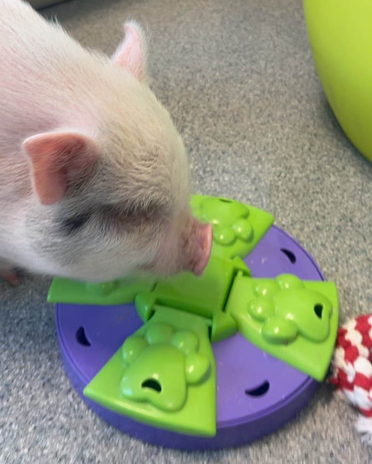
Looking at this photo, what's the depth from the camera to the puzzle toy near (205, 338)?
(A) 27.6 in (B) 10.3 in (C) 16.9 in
A
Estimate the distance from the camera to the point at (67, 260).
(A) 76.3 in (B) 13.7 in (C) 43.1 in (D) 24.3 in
D
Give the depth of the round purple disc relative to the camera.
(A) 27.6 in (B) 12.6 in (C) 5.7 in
A
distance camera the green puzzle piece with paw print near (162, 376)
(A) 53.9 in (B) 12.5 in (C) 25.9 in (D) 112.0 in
C
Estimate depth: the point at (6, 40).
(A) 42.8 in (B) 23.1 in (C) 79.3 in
B
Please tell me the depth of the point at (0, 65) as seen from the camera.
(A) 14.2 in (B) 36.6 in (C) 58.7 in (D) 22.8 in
D
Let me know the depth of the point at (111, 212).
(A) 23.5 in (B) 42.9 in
A
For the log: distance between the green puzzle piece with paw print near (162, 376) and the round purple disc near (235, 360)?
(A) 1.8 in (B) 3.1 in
B
